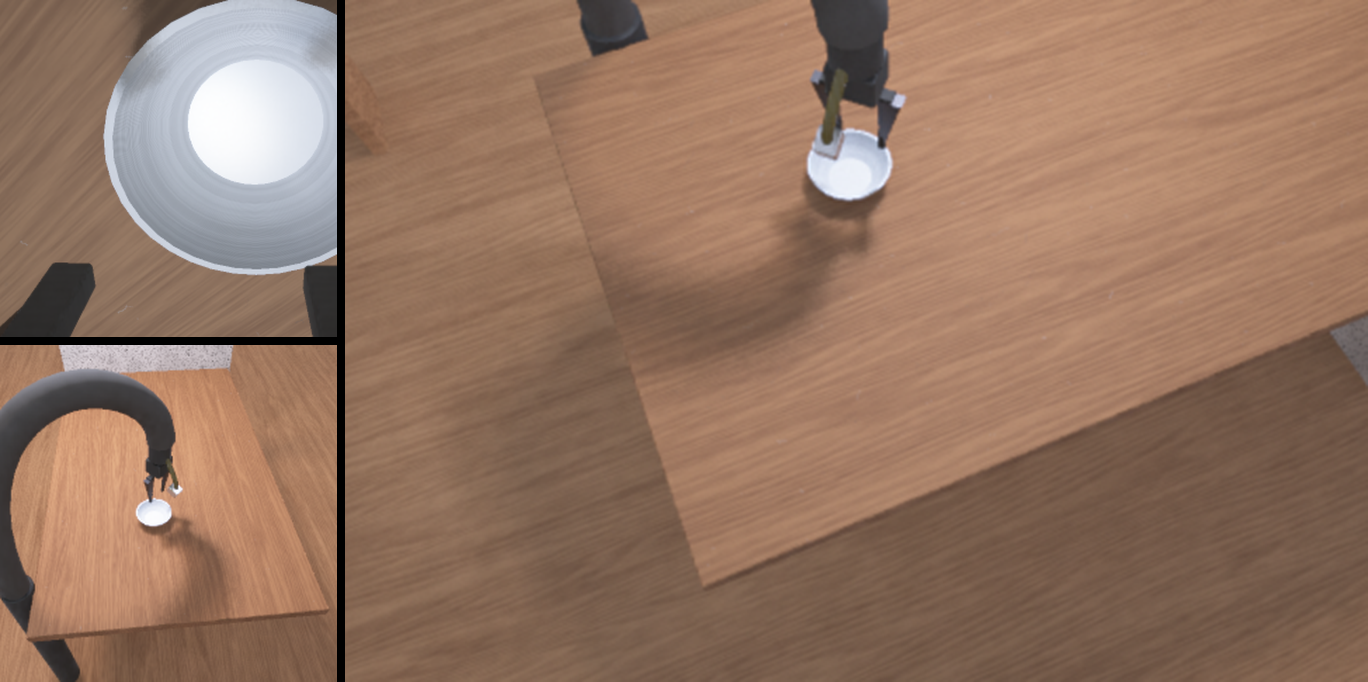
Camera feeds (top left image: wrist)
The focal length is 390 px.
Operator: Quick check: how far is the bowl near (258, 135) from the spot at (244, 126)? Use a full sentence.
Robot: The spot at (244, 126) lies at a distance from the bowl near (258, 135) of about 0.007 m.
Operator: Along the viewing direction, how far away is the bowl near (258, 135)? Use a full sentence.
Robot: In camera coordinates, the bowl near (258, 135) has a depth of 0.164 m.
Operator: Can you tell me whether the spot at (297, 157) or the spot at (314, 66) is closer to the camera? Use a full sentence.
Robot: Between the spot at (297, 157) and the spot at (314, 66), the lens is nearest to the spot at (314, 66).
Operator: What's the range from the camera to the spot at (304, 17)? Use a full sentence.
Robot: Relative to the camera, the spot at (304, 17) sits at a depth of 0.114 m.
Operator: Along the viewing direction, how far away is the spot at (214, 165)? Use a full sentence.
Robot: Along the camera's viewing axis, the spot at (214, 165) is 0.175 m out.
Operator: Range to the spot at (244, 126)? Use a full sentence.
Robot: Measured from the camera, the spot at (244, 126) is 0.163 m away.
Operator: the depth at the spot at (281, 141)? Use a full sentence.
Robot: In this image, the depth of the spot at (281, 141) is roughly 0.164 m.
